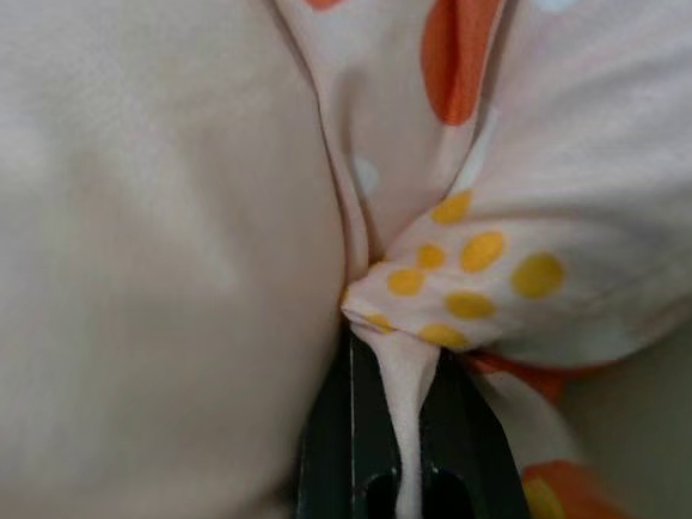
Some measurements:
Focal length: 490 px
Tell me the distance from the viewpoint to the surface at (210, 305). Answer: 0.07 m
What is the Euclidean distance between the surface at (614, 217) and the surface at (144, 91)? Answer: 0.07 m
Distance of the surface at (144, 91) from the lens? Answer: 0.06 m
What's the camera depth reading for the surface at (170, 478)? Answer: 0.07 m
